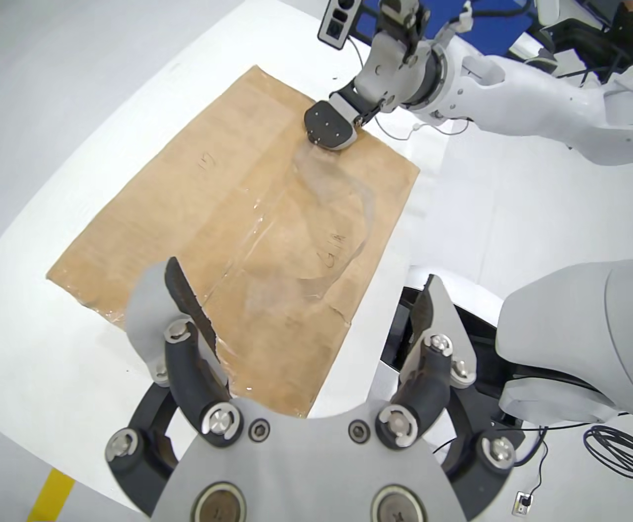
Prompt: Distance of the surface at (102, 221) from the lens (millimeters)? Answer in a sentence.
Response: In this image, the depth of the surface at (102, 221) is roughly 192 millimeters.

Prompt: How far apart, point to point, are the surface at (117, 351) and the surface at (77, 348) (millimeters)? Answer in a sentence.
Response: The distance of the surface at (117, 351) from the surface at (77, 348) is about 51 millimeters.

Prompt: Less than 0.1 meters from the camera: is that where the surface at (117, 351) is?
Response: No

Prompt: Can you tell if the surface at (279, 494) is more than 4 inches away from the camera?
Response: No

